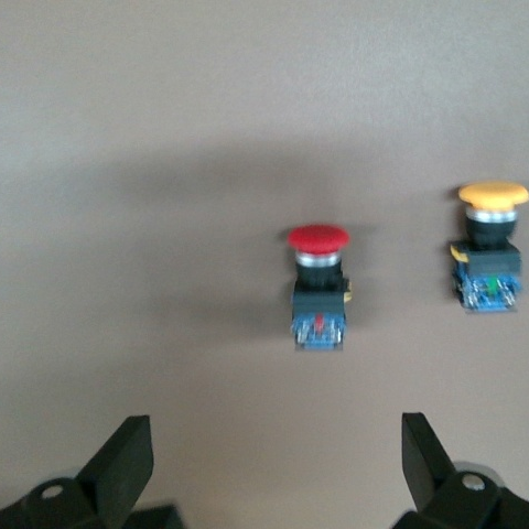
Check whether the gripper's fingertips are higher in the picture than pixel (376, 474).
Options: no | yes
yes
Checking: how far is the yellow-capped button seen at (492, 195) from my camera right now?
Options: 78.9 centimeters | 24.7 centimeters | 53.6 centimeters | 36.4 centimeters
24.7 centimeters
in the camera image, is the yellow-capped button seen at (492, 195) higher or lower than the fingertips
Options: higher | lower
higher
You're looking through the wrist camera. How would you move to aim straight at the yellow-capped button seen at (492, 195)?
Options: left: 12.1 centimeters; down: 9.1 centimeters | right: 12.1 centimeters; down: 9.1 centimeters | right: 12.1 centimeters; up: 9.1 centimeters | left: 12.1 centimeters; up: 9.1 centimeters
right: 12.1 centimeters; up: 9.1 centimeters
